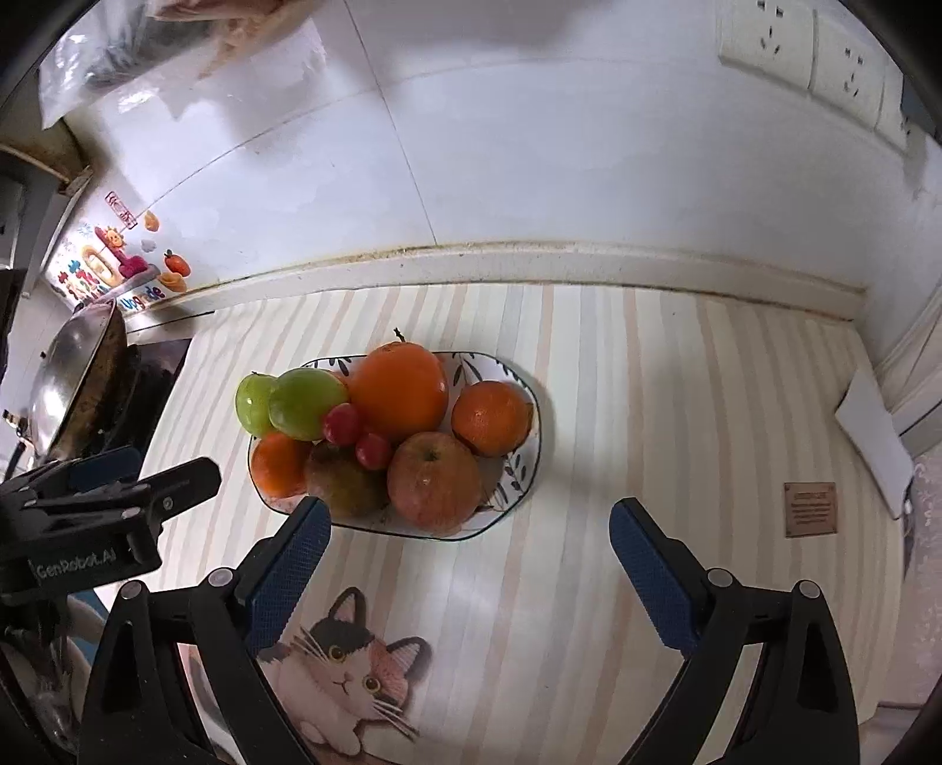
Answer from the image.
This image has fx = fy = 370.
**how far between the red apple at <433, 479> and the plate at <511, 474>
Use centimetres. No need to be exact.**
Going straight from the red apple at <433, 479> to the plate at <511, 474> covers 7 centimetres.

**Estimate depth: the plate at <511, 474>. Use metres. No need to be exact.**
From the lens, the plate at <511, 474> is about 0.26 metres away.

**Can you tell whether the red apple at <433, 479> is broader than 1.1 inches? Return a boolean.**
True

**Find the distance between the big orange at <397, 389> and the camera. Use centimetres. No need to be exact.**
Measured from the camera, the big orange at <397, 389> is 25 centimetres away.

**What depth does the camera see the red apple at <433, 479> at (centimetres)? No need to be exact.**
The distance from the camera to the red apple at <433, 479> is 22 centimetres.

